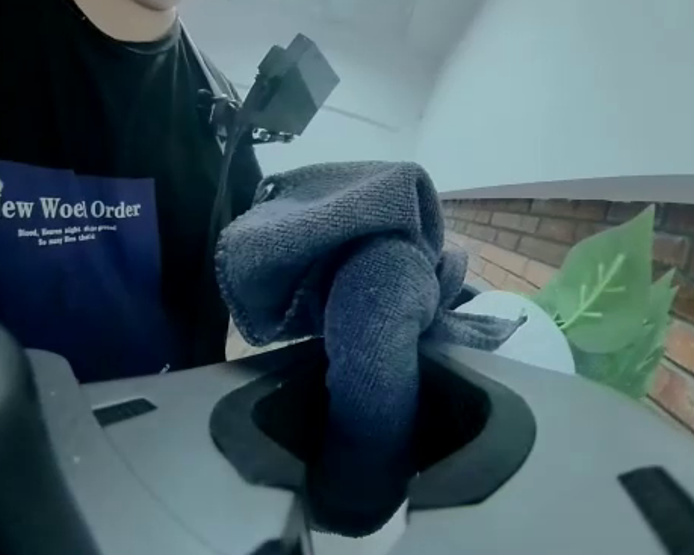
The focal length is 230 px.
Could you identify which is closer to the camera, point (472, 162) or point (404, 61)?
point (472, 162)

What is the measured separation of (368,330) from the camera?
7.8 centimetres

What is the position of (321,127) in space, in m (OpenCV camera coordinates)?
(-0.306, -1.543, 2.061)

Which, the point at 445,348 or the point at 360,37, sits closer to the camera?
the point at 445,348

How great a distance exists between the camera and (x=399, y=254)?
77mm

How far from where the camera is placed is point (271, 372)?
3.07 inches

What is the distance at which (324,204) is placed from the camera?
0.077m

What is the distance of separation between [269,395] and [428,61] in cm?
300.0

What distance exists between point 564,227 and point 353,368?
1.928 ft

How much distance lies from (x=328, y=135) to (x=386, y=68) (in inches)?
39.45

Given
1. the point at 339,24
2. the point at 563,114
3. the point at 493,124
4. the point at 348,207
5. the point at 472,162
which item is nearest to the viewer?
the point at 348,207

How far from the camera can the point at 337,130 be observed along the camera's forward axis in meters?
2.050

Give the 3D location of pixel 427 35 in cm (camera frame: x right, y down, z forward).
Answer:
(75.6, -241.5, 141.5)

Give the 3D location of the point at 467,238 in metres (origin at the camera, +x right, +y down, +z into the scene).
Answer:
(0.502, -0.152, 0.856)

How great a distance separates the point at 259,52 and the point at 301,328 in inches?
134.23

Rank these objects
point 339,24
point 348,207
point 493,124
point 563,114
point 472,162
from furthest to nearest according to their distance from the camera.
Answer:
point 339,24, point 472,162, point 493,124, point 563,114, point 348,207

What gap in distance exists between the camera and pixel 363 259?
0.077m

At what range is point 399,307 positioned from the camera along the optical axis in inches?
3.06

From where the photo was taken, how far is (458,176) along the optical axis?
29.49 inches

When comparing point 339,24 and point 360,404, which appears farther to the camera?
point 339,24

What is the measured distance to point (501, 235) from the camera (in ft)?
2.053

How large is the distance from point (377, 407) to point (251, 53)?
3.497 m

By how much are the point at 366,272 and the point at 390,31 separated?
3081 millimetres
